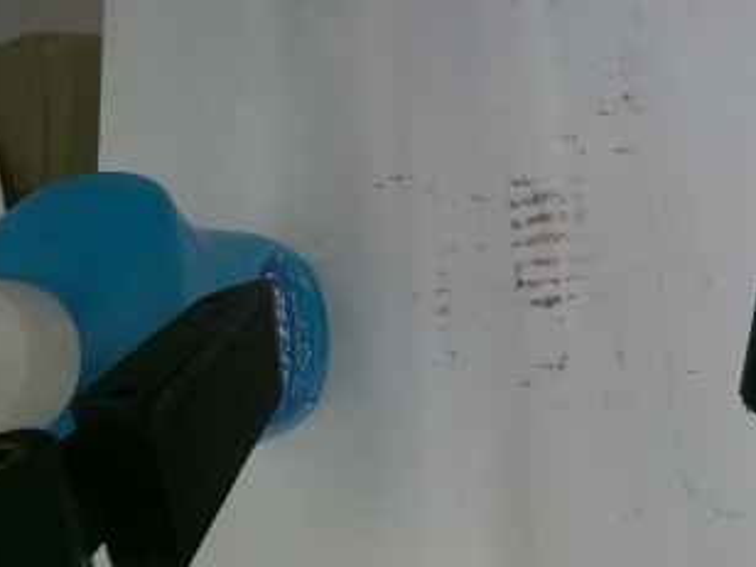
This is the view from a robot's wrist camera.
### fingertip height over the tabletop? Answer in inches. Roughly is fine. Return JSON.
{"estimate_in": 7}

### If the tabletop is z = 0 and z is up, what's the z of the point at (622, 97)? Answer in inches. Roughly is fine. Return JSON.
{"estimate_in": 0}

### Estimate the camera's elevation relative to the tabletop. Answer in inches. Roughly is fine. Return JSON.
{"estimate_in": 11}

